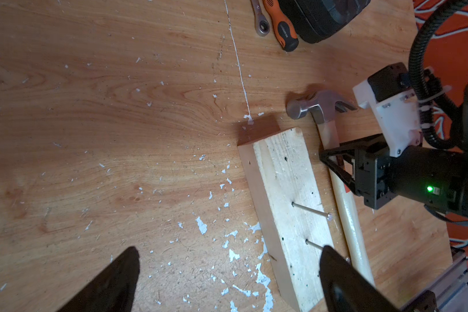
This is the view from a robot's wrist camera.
**Question:** Can you tell me the distance from the gripper's fingers to the wood block seen at (275, 157) (centimetres)? Number only.
**Answer:** 15.2

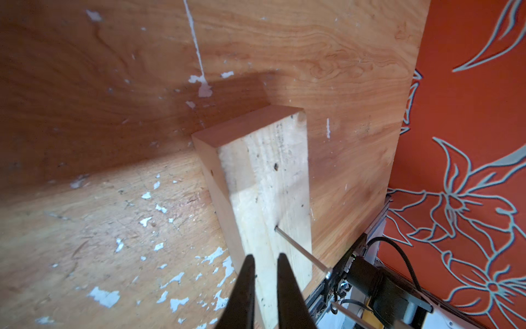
**Question:** Can you tell me the distance from the gripper's fingers to the wood block seen at (253, 151) (centimetres)? Number only.
**Answer:** 6.0

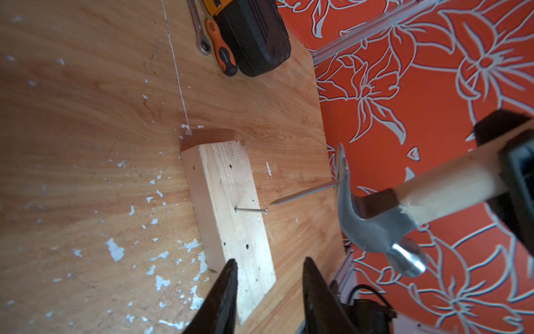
**Question:** Can you tell me the distance from the gripper's fingers to the wood block seen at (217, 168) (centimetres)? Number only.
**Answer:** 15.0

